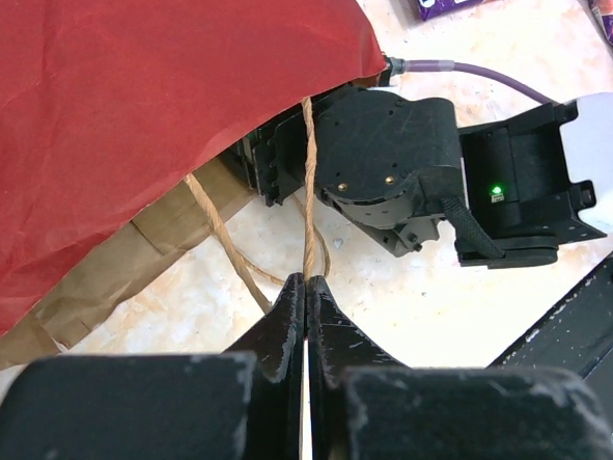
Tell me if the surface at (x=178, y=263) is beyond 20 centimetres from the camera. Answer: yes
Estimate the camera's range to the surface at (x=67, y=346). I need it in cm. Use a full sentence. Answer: Measured from the camera, the surface at (x=67, y=346) is 27.2 centimetres away.
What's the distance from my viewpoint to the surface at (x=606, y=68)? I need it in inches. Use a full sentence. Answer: In camera coordinates, the surface at (x=606, y=68) has a depth of 19.8 inches.
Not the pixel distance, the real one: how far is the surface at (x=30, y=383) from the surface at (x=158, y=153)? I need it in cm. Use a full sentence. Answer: The segment joining the surface at (x=30, y=383) and the surface at (x=158, y=153) has a length of 16.2 centimetres.
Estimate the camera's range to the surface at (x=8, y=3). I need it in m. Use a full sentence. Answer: Along the camera's viewing axis, the surface at (x=8, y=3) is 0.194 metres out.
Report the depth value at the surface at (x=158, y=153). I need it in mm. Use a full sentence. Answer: Relative to the camera, the surface at (x=158, y=153) sits at a depth of 182 millimetres.
